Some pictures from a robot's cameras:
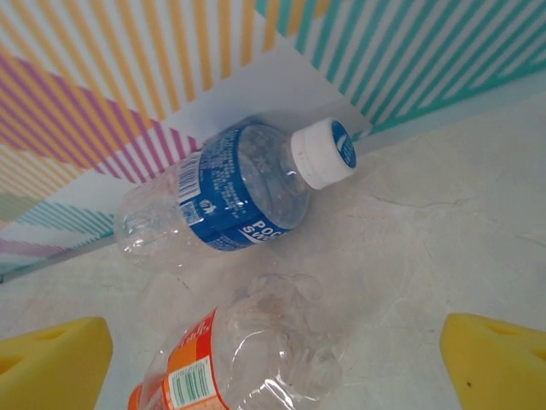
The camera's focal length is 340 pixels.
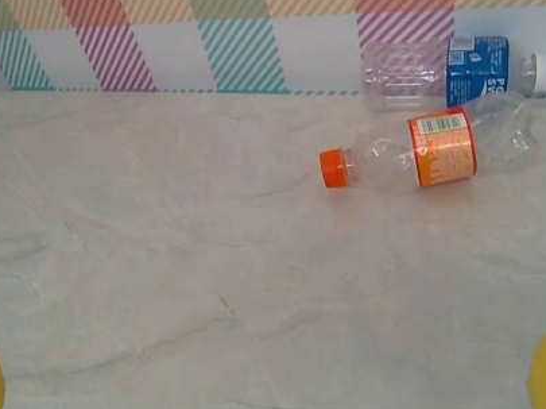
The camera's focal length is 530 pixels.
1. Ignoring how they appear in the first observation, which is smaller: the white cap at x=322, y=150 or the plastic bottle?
The white cap
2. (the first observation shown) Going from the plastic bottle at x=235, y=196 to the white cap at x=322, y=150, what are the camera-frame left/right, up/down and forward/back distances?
Right: 4 centimetres / up: 2 centimetres / back: 1 centimetre
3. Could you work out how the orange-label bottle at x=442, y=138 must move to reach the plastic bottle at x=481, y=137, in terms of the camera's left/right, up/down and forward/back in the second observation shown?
Right: 3 centimetres / up: 0 centimetres / back: 0 centimetres
